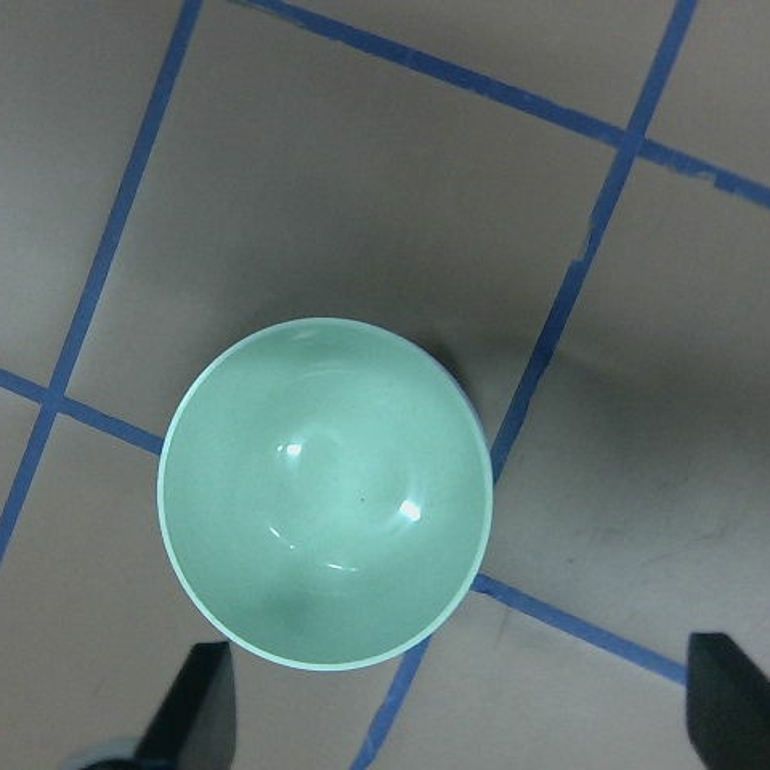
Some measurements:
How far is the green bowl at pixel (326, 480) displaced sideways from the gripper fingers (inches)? Left: 2.0 in.
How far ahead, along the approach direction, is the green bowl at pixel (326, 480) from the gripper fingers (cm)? 23.0 cm.
